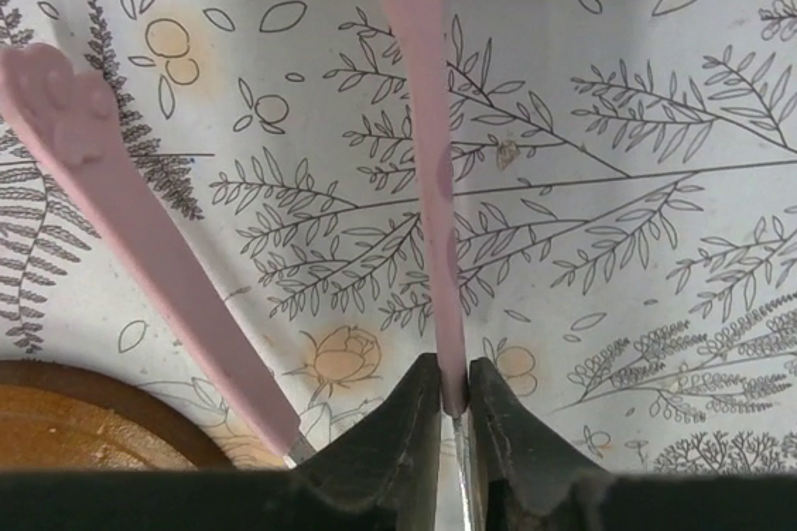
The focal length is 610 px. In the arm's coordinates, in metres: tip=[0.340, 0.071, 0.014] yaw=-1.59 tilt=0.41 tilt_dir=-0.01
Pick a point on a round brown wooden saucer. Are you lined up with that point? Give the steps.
Round brown wooden saucer: at (9, 413)
Going straight down, the gripper lands at: (454, 363)
Gap right in the picture ≈ -0.115 m
Gap up in the picture ≈ -0.013 m
Picture right, in the arm's axes = (cos(yaw), sin(yaw)) = (cos(-1.59), sin(-1.59)) = (-0.019, -1.000)
Picture up, in the arm's axes = (-sin(yaw), cos(yaw)) = (1.000, -0.019)
Move = gap right · picture right + gap up · picture up = -0.115 · (-0.019, -1.000) + (-0.013) · (1.000, -0.019) = (-0.011, 0.115) m
Target = tip + move = (0.340, 0.071) + (-0.011, 0.115) = (0.329, 0.186) m
Length of the move = √((-0.011)² + 0.115²) = 0.116 m
Lined up (within 0.02 m)? 0.116 ≥ 0.02, so no
